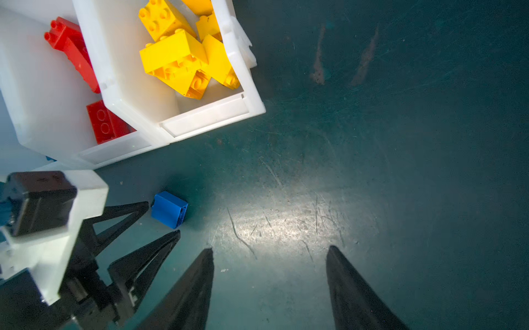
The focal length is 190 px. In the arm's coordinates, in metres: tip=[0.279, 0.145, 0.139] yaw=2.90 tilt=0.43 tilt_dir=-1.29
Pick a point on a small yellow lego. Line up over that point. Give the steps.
Small yellow lego: pixel (219, 69)
Spot straight below the gripper: (287, 189)
Error right in the image ≈ -0.065 m
Error up in the image ≈ 0.122 m
Image right, in the arm's axes = (cos(yaw), sin(yaw)) = (cos(2.90), sin(2.90)) = (-0.971, 0.239)
Image up, in the arm's axes = (-sin(yaw), cos(yaw)) = (-0.239, -0.971)
Move = error right × image right + error up × image up = -0.065 × (-0.971, 0.239) + 0.122 × (-0.239, -0.971) = (0.034, -0.134) m
Target = tip + move = (0.279, 0.145) + (0.034, -0.134) = (0.313, 0.011) m
Distance to move = √(0.034² + (-0.134)²) = 0.138 m
Lined up to begin with (within 0.02 m)? 0.138 ≥ 0.02, so no
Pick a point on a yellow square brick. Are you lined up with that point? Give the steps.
Yellow square brick: pixel (206, 24)
Spot straight below the gripper: (287, 189)
Error right in the image ≈ -0.084 m
Error up in the image ≈ 0.171 m
Image right, in the arm's axes = (cos(yaw), sin(yaw)) = (cos(2.90), sin(2.90)) = (-0.971, 0.239)
Image up, in the arm's axes = (-sin(yaw), cos(yaw)) = (-0.239, -0.971)
Move = error right × image right + error up × image up = -0.084 × (-0.971, 0.239) + 0.171 × (-0.239, -0.971) = (0.041, -0.186) m
Target = tip + move = (0.279, 0.145) + (0.041, -0.186) = (0.320, -0.041) m
Distance to move = √(0.041² + (-0.186)²) = 0.190 m
Lined up (within 0.02 m)? 0.190 ≥ 0.02, so no
